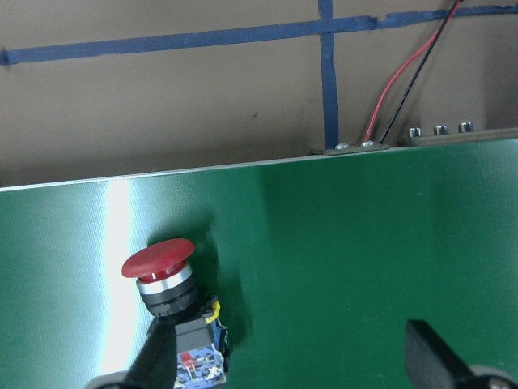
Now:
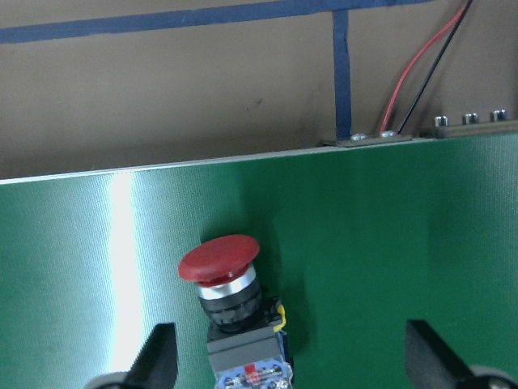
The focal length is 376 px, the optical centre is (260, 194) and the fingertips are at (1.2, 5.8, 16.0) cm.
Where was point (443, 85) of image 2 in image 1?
[421, 100]
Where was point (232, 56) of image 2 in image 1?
[230, 74]
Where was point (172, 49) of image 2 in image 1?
[176, 67]
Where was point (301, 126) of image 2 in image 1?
[293, 137]
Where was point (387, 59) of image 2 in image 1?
[369, 77]
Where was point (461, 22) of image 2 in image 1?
[435, 43]
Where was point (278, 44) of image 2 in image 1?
[271, 63]
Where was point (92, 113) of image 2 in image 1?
[101, 126]
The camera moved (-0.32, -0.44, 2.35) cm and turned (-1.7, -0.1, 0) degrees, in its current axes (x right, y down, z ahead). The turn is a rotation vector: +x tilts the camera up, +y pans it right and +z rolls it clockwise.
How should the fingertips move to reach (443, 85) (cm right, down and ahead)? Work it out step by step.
In image 1: (421, 100)
Lens distortion: small
With the camera's turn undone = (421, 100) rotated by (1.7, 0.1, 0) degrees = (423, 88)
Shift in x = 423 - 443 = -20 px
Pixels from centre = 423 - 260 = 163 px
Depth = (focal length * move right - pixels from centre * move ahead) / shift = (376 * (-0.32) - 163 * 2.35) / (-20) = (-120.32 - 383.05) / (-20) = -503.37 / (-20) = 25.2 cm
Right of the camera = (x - centre x) * depth / focal length = (443 - 260) * 25.2 / 376 = 12.3 cm
Down from the camera = (y - centre y) * depth / focal length = (85 - 194) * 25.2 / 376 = -7.3 cm
From the fingertips = (right, down, depth) - fingertips = (12.3, -7.3, 25.2) - (1.2, 5.8, 16.0) = (11.1, -13.1, 9.2) cm
If I closed now, would that point be between the fingertips? no
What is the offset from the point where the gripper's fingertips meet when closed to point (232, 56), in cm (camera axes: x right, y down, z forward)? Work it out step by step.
In image 1: (230, 74)
Lens distortion: small
With the camera's turn undone = (230, 74) rotated by (1.7, 0.1, 0) degrees = (230, 62)
Shift in y = 62 - 56 = 6 px, too small to triangulate
Estimated depth ~ 24.6 cm
Right of the camera = (x - centre x) * depth / focal length = (232 - 260) * 24.6 / 376 = -1.8 cm
Down from the camera = (y - centre y) * depth / focal length = (56 - 194) * 24.6 / 376 = -9.0 cm
From the fingertips = (right, down, depth) - fingertips = (-1.8, -9.0, 24.6) - (1.2, 5.8, 16.0) = (-3.0, -14.8, 8.6) cm
If I closed now, would that point be between the fingertips? no
